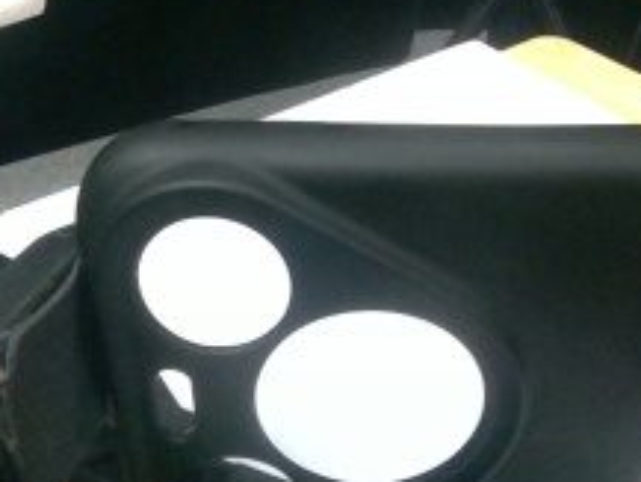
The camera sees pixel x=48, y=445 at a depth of 7.4cm.
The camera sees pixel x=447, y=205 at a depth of 7.2cm.
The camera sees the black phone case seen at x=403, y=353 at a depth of 7.9cm.
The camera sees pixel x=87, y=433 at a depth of 8.4cm.
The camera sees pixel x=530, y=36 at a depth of 145.6cm.
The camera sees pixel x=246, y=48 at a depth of 122.0cm.
